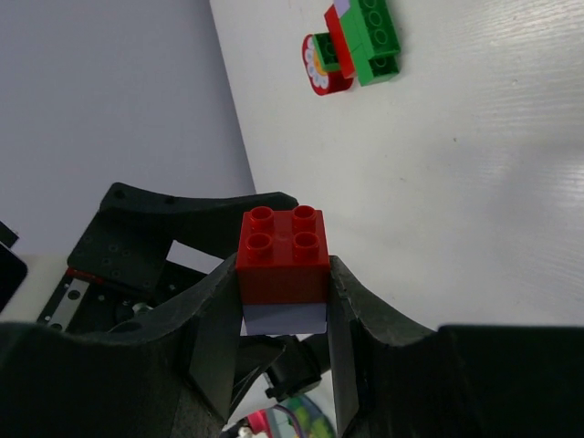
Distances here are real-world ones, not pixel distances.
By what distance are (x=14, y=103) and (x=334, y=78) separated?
1.831 feet

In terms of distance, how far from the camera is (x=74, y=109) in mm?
626

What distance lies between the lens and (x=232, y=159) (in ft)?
2.539

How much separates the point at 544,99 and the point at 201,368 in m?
0.249

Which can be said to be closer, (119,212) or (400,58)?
(119,212)

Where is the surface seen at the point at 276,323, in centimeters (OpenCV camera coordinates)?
(-0.9, 4.1, 13.9)

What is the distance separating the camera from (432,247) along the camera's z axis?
1.155 ft

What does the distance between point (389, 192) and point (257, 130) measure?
13.08 inches

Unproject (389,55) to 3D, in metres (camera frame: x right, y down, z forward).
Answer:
(0.077, -0.138, 0.304)

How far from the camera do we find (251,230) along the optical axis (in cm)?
14.2

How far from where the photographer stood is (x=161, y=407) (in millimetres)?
63

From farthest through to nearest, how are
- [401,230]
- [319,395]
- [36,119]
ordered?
[319,395], [36,119], [401,230]

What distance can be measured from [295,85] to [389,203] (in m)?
0.209

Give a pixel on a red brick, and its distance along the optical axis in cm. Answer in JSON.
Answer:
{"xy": [284, 255], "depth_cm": 12.7}

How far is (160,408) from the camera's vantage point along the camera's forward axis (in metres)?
0.063

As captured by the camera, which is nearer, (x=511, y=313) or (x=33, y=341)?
(x=33, y=341)

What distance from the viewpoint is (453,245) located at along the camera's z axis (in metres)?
0.327

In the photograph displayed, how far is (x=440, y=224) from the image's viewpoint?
0.333 meters
